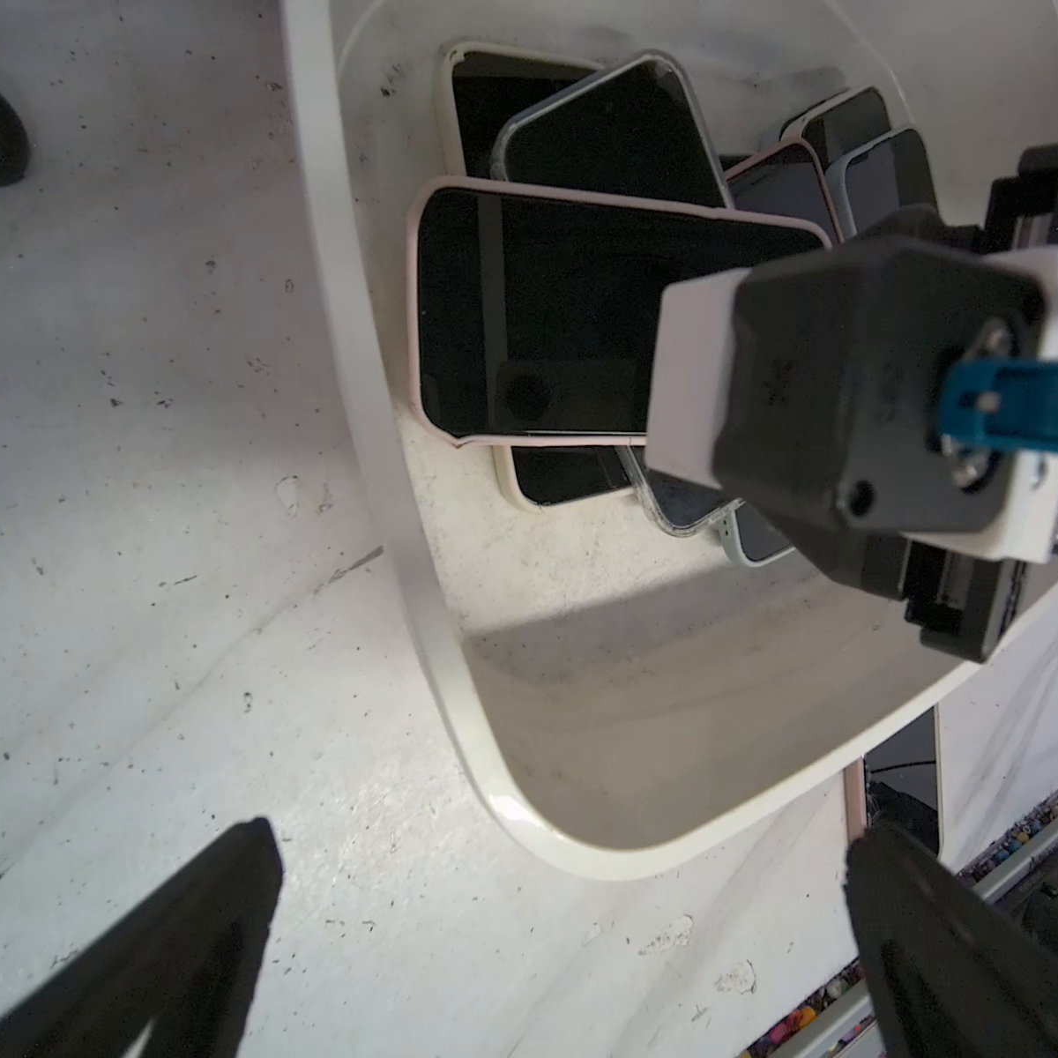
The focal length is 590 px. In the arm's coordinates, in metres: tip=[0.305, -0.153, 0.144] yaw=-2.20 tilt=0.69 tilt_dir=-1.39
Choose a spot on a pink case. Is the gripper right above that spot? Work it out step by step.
Pink case: at (446, 182)
Where the gripper would land: (467, 756)
Gap right in the image ≈ 0.008 m (as if seen from straight overhead; perspective puts the point's pixel left of the landing spot)
Gap up in the image ≈ 0.147 m
Image right, in the arm's axes = (cos(yaw), sin(yaw)) = (cos(-2.20), sin(-2.20)) = (-0.589, -0.808)
Image up, in the arm's axes = (-sin(yaw), cos(yaw)) = (0.808, -0.589)
Move = gap right * image right + gap up * image up = 0.008 * (-0.589, -0.808) + 0.147 * (0.808, -0.589) = (0.114, -0.093) m
New position = tip + move = (0.305, -0.153) + (0.114, -0.093) = (0.419, -0.246) m
Distance to move = sqrt(0.114^2 + (-0.093)^2) = 0.147 m
Lined up (within 0.02 m)? 0.147 >= 0.02, so no
